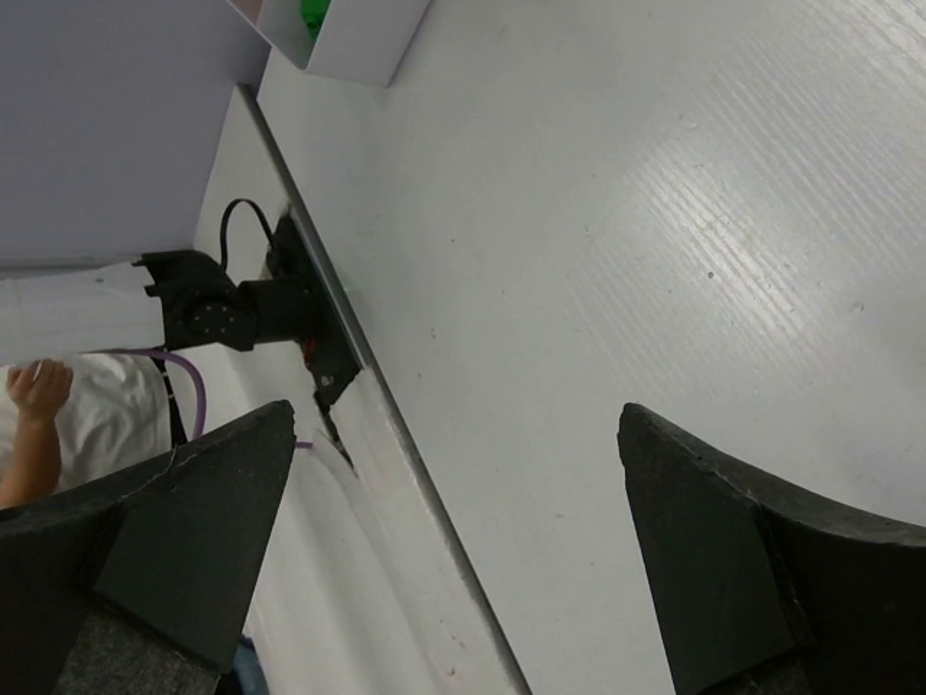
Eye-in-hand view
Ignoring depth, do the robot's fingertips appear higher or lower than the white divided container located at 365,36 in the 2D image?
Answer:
lower
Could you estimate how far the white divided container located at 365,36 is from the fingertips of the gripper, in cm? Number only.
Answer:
35.3
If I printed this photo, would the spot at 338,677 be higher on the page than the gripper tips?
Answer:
no
